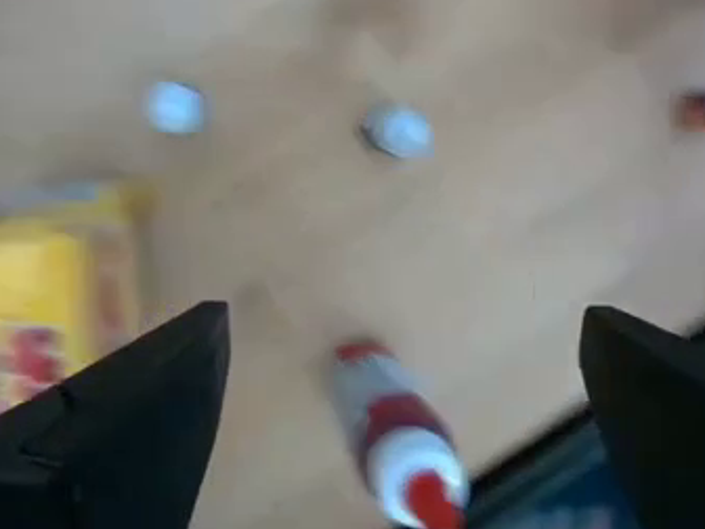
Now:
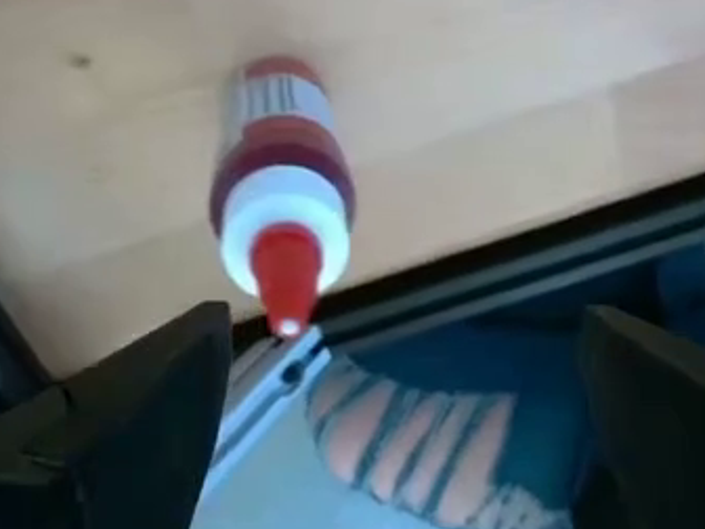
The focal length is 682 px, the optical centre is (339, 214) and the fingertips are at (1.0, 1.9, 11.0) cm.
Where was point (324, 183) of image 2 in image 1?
[429, 434]
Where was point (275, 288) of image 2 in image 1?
[430, 520]
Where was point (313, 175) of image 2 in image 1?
[420, 430]
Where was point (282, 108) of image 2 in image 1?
[379, 383]
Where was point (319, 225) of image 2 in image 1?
[438, 465]
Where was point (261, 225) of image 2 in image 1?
[402, 479]
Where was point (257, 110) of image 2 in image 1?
[360, 387]
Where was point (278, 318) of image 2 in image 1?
out of view
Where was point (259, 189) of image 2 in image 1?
[390, 453]
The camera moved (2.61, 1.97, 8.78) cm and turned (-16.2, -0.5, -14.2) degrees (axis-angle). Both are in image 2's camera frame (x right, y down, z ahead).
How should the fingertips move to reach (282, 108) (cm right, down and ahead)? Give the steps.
Same point in image 1: (379, 383)
Lens distortion: small
Without the rotation = (379, 383) rotated by (16.2, 0.5, 14.2) degrees = (366, 194)
Disparity in y = 194 − 108 = 86 px
Pixels from centre = 194 − 214 = -20 px
Depth = (focal length × move down − pixels from centre × move ahead) / disparity = (682 × 1.97 − (-20) × 8.78) / 86 = (1343.54 − (-175.6)) / 86 = 1519.14 / 86 = 17.7 cm
Right of the camera = (x − centre x) × depth / focal length = (282 − 339) × 17.7 / 682 = -1.5 cm
Down from the camera = (y − centre y) × depth / focal length = (108 − 214) × 17.7 / 682 = -2.8 cm
Offset = (right, down, depth) − fingertips = (-1.5, -2.8, 17.7) − (1.0, 1.9, 11.0) = (-2.5, -4.7, 6.7) cm
Is that point where the fingertips would close? no
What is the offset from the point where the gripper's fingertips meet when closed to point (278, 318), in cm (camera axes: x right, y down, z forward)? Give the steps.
Same point in image 1: out of view, so can't triangulate
Depth ≈ 12.1 cm
Right of the camera = (x − centre x) × depth / focal length = (278 − 339) × 12.1 / 682 = -1.1 cm
Down from the camera = (y − centre y) × depth / focal length = (318 − 214) × 12.1 / 682 = 1.8 cm
Offset = (right, down, depth) − fingertips = (-1.1, 1.8, 12.1) − (1.0, 1.9, 11.0) = (-2.1, -0.1, 1.1) cm
Is that point where the fingertips would close? maybe
